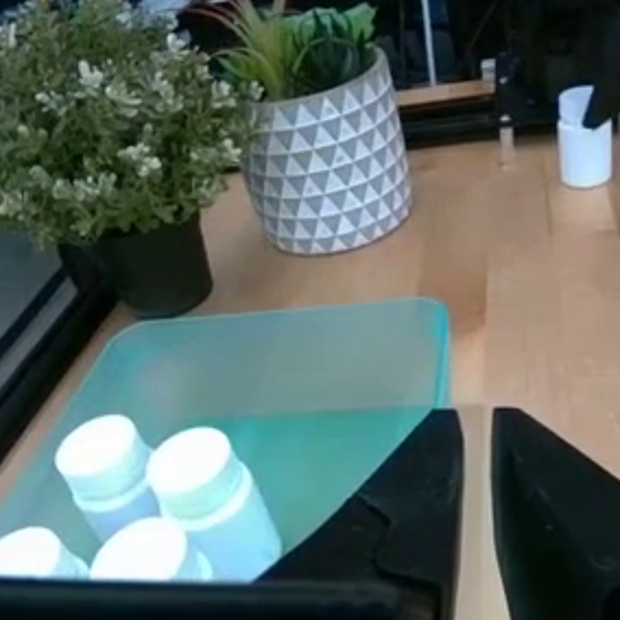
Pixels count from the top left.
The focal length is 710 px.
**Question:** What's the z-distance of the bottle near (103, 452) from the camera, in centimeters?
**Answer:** 30.6

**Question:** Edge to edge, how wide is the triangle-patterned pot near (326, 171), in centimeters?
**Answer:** 12.2

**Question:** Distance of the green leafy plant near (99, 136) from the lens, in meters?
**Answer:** 0.405

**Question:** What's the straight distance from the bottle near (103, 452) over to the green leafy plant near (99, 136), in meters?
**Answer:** 0.196

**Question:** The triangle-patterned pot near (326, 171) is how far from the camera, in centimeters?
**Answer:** 51.1

